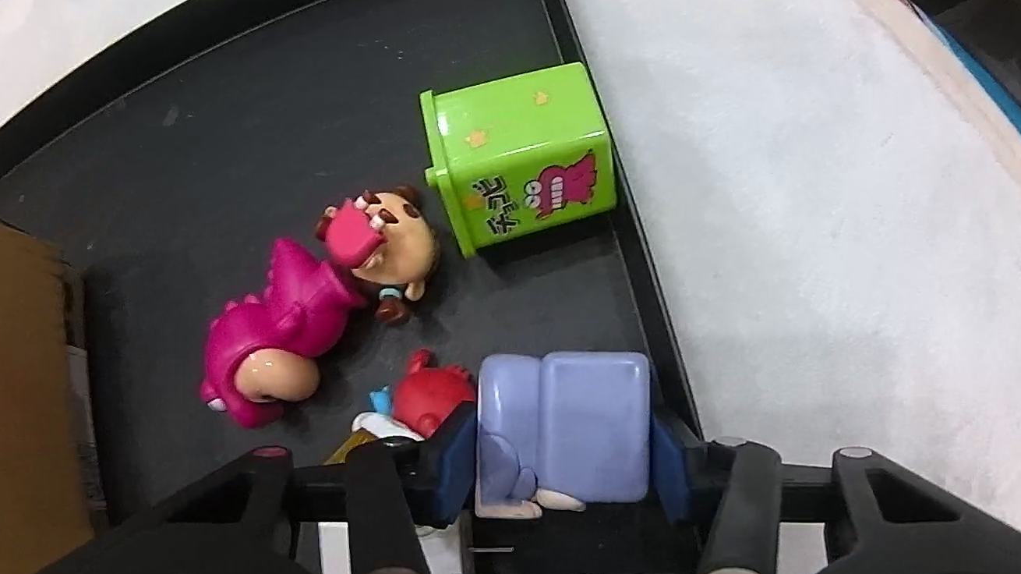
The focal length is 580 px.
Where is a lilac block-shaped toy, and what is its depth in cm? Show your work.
Location: (563, 421)
Endpoints: (563, 505), (565, 352)
Span in the image = √((565 − 563)² + (505 − 352)²) = 153 px
Real span ≈ 3.5 cm
Distance = focal length × real span / span in the image = 580 × 3.5 / 153 = 13.3 cm
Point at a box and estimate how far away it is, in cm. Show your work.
Location: (520, 150)
Endpoints: (493, 82), (542, 229)
Span in the image = √((542 − 493)² + (229 − 82)²) = 155 px
Real span ≈ 4.6 cm
Distance = focal length × real span / span in the image = 580 × 4.6 / 155 = 17.2 cm
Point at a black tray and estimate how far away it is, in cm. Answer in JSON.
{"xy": [265, 100], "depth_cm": 22.7}
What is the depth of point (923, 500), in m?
0.071
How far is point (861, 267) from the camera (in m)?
0.187
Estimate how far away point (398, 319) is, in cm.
19.6
